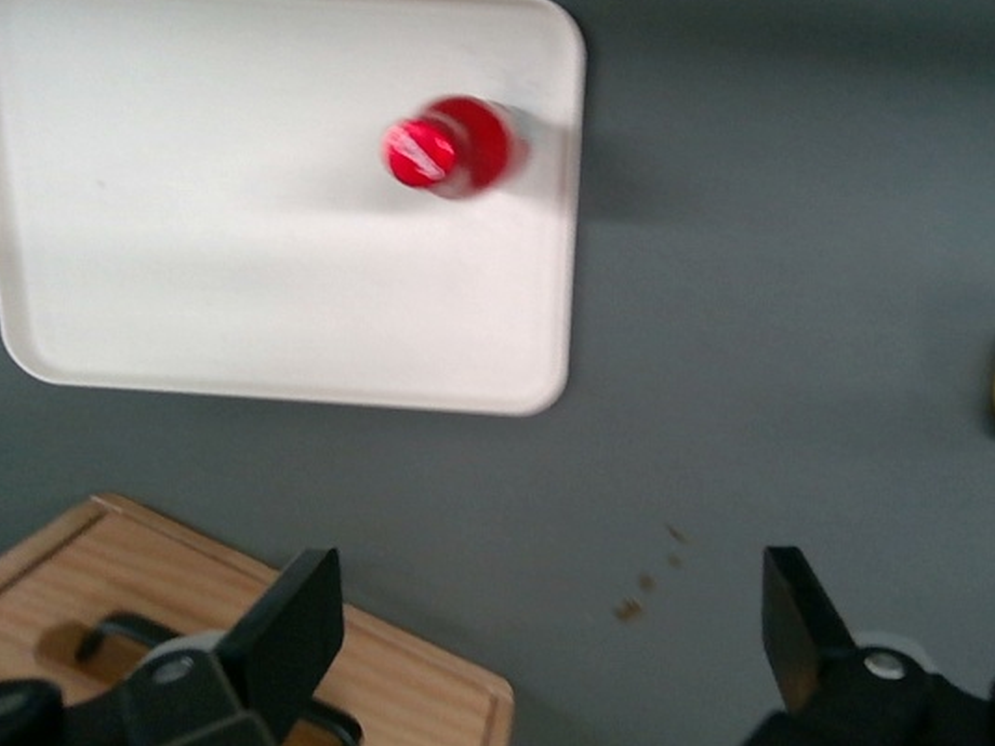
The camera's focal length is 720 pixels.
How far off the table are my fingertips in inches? 13.1
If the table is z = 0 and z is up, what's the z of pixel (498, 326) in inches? 0.0
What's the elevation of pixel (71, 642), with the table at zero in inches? 4.9
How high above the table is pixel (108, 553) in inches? 2.2
